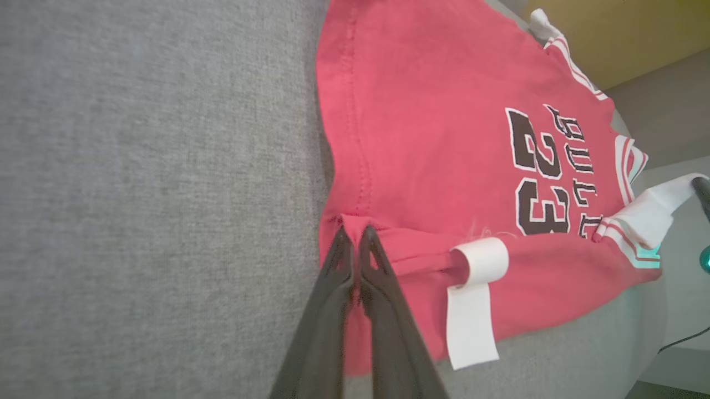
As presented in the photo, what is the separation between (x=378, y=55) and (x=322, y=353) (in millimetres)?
123

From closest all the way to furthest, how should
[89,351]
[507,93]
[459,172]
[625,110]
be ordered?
1. [89,351]
2. [459,172]
3. [507,93]
4. [625,110]

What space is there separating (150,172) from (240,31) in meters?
0.064

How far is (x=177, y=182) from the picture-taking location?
84 mm

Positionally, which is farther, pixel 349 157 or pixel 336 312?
pixel 349 157

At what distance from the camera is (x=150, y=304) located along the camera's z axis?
3.02 inches

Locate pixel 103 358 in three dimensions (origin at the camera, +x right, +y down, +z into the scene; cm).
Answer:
(-6.8, 4.0, 7.0)

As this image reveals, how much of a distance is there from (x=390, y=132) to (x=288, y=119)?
0.045m

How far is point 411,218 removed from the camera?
121 mm

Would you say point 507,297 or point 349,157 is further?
point 507,297

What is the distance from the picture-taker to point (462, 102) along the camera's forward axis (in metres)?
0.160

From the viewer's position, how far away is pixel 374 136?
0.382 ft

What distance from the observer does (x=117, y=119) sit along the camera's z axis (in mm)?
79

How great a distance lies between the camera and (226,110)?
0.095m

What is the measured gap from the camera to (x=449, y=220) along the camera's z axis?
5.38 inches

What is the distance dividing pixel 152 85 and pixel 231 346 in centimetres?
8.8

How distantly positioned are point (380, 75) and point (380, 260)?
0.286 ft

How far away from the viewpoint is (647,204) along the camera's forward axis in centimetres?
24.3

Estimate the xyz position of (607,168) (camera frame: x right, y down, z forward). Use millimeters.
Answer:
(268, -46, 278)

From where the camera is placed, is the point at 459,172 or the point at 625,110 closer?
the point at 459,172

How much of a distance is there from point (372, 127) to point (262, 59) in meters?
0.051

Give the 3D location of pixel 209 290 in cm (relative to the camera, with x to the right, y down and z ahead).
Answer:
(-4.6, 2.5, 8.5)

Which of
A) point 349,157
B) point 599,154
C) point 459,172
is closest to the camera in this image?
point 349,157
